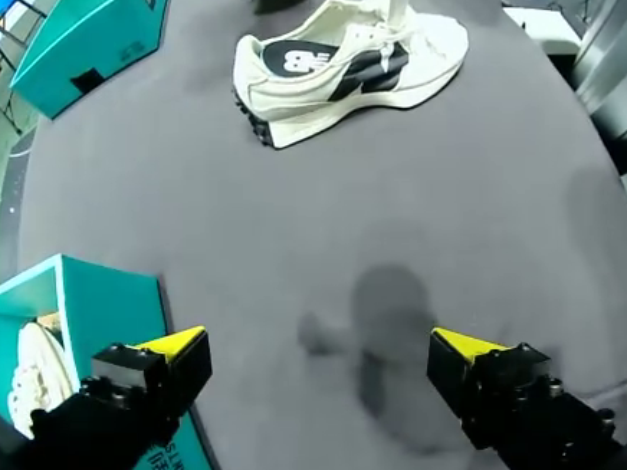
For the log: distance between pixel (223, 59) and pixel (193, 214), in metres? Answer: Roughly 0.238 metres
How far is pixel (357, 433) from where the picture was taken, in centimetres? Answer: Roughly 24.8 centimetres
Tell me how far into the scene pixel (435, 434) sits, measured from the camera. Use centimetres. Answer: Roughly 23.6 centimetres
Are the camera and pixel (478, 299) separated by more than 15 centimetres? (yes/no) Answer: Yes
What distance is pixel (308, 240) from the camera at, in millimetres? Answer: Roughly 299 millimetres
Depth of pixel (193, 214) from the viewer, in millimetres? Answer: Roughly 323 millimetres
